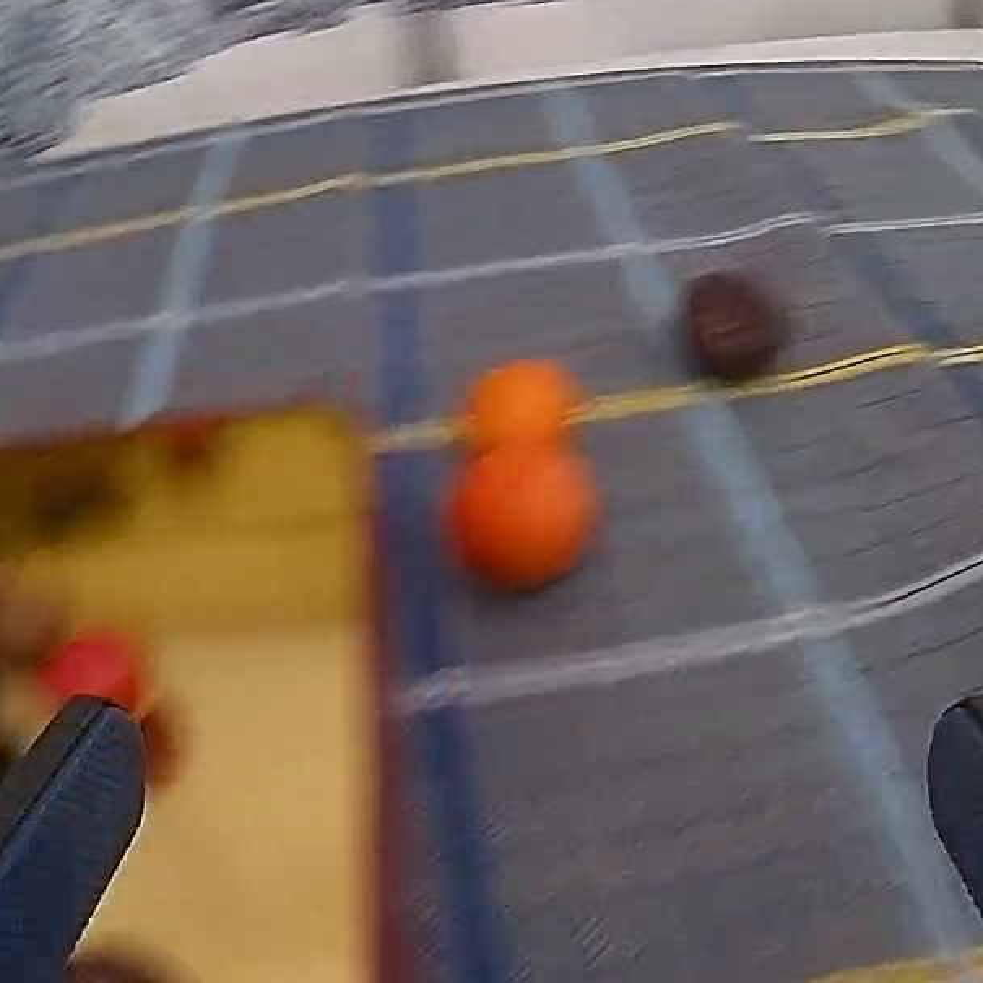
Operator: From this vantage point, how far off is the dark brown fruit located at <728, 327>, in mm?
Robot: 344 millimeters
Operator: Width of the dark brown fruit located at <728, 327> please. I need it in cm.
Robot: 3.6 centimeters
